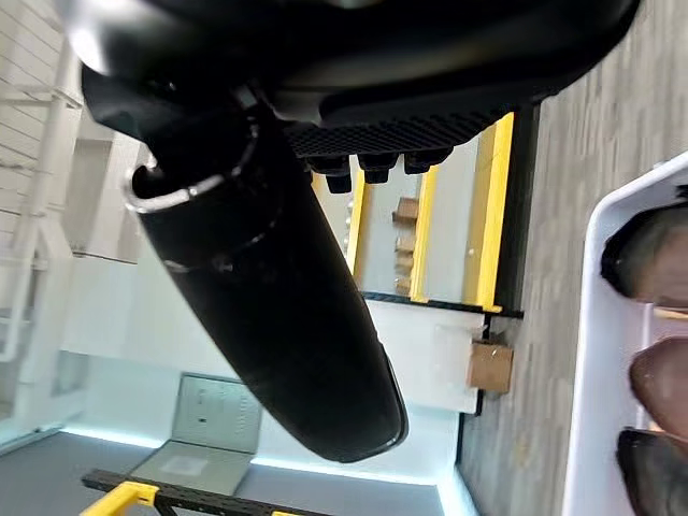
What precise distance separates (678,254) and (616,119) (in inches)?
46.51

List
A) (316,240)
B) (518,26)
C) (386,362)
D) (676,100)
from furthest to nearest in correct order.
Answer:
(676,100)
(386,362)
(316,240)
(518,26)

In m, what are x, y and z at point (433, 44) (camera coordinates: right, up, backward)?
(0.013, 0.030, -0.045)

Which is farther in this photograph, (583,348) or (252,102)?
(583,348)

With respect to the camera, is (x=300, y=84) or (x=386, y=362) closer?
(x=300, y=84)

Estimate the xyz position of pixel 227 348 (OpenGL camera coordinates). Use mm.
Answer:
(-25, -18, -70)

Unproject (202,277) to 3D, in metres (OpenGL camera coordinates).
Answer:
(-0.026, -0.002, -0.062)

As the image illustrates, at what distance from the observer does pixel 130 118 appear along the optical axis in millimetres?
52

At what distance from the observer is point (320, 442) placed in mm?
82

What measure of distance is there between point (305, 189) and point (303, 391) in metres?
0.04

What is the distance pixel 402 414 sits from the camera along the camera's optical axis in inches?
3.77

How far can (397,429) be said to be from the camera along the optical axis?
0.09 m

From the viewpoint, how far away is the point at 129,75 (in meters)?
0.05

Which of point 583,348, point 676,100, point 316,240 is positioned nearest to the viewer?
point 316,240

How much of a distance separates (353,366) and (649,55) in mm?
1593

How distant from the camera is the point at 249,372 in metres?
0.07

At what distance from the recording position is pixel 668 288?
37.3 centimetres

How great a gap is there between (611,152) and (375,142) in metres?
1.56

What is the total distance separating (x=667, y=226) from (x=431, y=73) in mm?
505

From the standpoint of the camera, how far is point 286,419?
80mm

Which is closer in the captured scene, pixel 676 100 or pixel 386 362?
pixel 386 362

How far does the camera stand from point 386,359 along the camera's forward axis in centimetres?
9.6
